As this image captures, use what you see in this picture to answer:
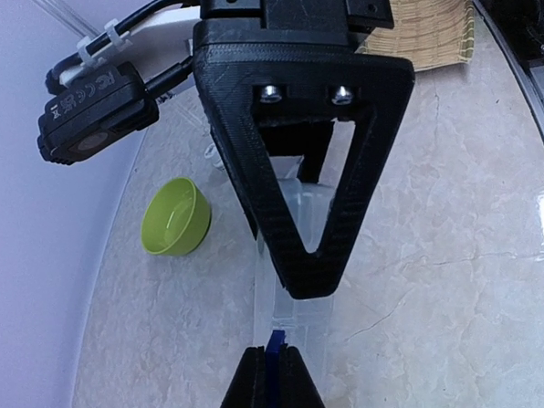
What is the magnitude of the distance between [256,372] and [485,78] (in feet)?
1.188

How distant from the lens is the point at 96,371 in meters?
0.438

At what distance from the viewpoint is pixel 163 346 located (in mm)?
378

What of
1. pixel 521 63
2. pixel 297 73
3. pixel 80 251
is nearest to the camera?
pixel 297 73

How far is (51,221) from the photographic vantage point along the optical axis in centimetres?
52.7

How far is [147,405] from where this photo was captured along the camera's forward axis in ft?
1.143

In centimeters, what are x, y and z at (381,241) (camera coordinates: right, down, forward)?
(10.0, 3.4, 28.2)

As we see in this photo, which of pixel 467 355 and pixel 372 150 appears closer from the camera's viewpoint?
pixel 372 150

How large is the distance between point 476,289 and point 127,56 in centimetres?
27.5

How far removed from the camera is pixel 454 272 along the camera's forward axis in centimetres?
23.2

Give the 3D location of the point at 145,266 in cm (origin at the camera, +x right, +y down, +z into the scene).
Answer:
(-19.8, 9.9, 47.4)

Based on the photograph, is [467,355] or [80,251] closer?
[467,355]

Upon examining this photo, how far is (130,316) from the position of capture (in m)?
0.446

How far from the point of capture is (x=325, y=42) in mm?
82

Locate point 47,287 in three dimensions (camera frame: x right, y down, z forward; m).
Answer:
(-0.425, 0.162, 0.497)

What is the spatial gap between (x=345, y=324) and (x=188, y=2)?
26.4 cm

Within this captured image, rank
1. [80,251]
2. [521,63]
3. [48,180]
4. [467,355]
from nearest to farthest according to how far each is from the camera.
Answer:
[467,355], [521,63], [48,180], [80,251]

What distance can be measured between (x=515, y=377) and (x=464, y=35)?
1.121ft

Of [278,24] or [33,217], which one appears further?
[33,217]

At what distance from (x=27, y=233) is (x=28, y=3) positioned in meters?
0.517

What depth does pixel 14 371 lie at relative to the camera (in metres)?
0.394

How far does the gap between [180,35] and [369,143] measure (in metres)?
0.086

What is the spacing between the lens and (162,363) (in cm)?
36.7
